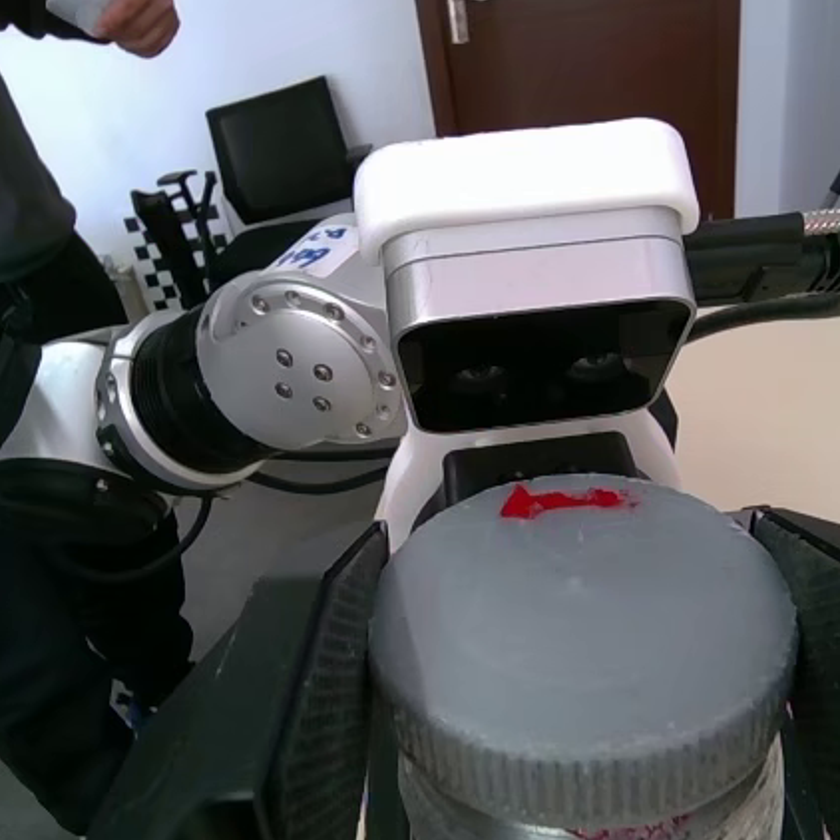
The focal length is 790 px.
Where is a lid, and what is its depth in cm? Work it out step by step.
Position in the image: (584, 643)
Opposite edges: (373, 651), (795, 651)
Span in the image = 795 - 373 = 422 px
Physical span ~ 4.4 cm
Distance = focal length * physical span / span in the image = 790 * 4.4 / 422 = 8.2 cm
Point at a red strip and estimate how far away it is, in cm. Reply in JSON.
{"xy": [526, 504], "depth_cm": 10.2}
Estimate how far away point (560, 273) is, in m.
0.097
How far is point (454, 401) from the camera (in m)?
0.115
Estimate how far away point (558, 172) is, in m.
0.099
